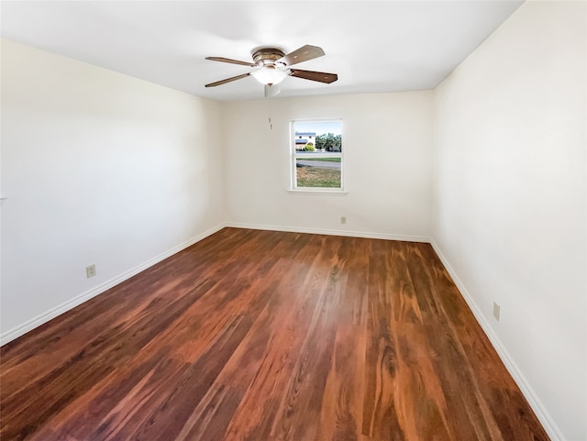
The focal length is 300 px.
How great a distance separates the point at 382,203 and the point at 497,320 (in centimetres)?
288

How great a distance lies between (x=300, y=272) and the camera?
3641 millimetres

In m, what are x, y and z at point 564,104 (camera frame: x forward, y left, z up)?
(1.44, -1.29, 0.55)

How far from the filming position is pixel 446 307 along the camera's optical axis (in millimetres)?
2773

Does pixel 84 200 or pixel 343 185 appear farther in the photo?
pixel 343 185

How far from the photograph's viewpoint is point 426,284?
10.7 ft

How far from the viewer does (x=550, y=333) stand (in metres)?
1.55

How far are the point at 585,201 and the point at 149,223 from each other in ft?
13.2

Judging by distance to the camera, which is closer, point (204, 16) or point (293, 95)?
point (204, 16)

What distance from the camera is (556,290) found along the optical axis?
4.93ft

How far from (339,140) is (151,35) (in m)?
3.33

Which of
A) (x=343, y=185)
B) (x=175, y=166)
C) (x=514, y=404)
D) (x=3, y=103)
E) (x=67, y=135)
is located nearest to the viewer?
(x=514, y=404)

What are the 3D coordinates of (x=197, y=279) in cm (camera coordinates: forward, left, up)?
(348, 110, -67)

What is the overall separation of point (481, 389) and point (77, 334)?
2950 millimetres

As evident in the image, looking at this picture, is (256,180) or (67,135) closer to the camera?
(67,135)

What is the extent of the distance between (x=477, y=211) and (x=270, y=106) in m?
3.69

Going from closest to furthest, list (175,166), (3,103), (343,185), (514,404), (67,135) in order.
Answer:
(514,404) → (3,103) → (67,135) → (175,166) → (343,185)

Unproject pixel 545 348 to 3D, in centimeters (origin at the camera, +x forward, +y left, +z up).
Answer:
(159, -132, -67)

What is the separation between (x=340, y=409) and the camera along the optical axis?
5.58 ft

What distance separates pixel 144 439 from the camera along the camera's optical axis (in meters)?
1.54

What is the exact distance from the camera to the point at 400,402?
1734 millimetres

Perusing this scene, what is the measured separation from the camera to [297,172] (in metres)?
5.38

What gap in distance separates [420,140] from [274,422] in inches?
166
